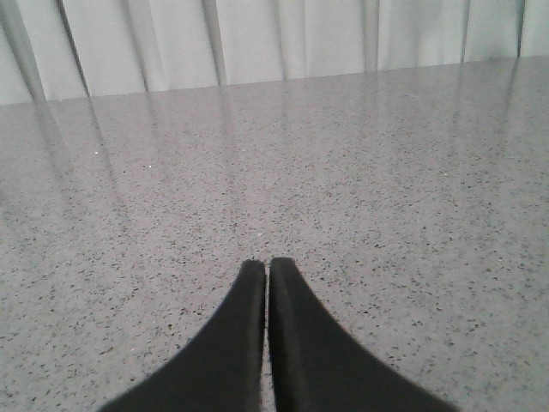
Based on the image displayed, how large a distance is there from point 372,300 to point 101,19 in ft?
2.093

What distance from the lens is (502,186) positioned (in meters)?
0.334

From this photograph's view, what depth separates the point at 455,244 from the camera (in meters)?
0.276

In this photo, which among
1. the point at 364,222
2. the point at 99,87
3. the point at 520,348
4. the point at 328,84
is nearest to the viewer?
the point at 520,348

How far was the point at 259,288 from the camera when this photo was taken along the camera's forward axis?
99 mm

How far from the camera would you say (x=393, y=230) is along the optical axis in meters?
0.296

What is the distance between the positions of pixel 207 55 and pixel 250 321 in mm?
675

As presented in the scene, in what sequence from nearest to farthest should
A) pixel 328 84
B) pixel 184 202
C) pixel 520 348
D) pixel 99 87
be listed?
pixel 520 348 < pixel 184 202 < pixel 328 84 < pixel 99 87

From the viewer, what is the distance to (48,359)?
0.746 ft

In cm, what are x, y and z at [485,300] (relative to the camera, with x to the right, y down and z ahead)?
(12.0, 6.2, 23.1)

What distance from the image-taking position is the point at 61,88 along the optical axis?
2.436ft

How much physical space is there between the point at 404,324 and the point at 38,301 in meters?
0.221

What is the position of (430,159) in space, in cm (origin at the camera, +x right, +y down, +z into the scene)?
(15.3, -2.5, 39.1)

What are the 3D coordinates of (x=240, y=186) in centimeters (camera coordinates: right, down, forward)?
(-2.1, 0.0, 38.4)

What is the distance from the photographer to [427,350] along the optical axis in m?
0.207

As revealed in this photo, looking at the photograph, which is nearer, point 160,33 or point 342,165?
point 342,165

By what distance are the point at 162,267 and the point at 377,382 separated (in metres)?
0.240

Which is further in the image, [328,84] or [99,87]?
[99,87]

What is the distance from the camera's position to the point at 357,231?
299mm

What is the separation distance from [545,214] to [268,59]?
510 millimetres

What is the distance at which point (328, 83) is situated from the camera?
665 millimetres

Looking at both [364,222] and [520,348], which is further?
[364,222]

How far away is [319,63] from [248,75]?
12.1cm
